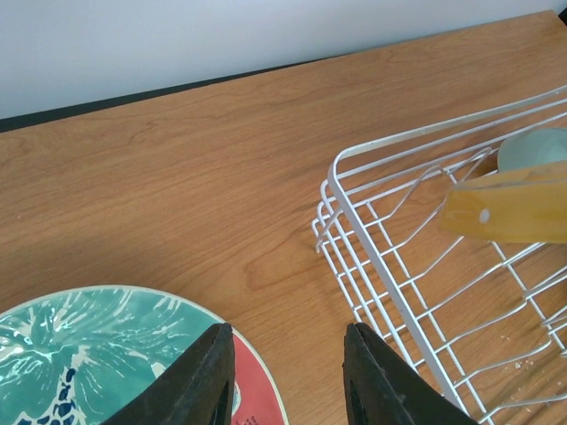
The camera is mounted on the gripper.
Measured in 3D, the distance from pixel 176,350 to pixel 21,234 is 6.2 in.
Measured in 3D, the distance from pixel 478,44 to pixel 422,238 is 13.6 in.
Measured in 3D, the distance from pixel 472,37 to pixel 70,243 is 22.8 in.
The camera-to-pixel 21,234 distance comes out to 10.6 in.
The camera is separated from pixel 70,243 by 10.9 in.
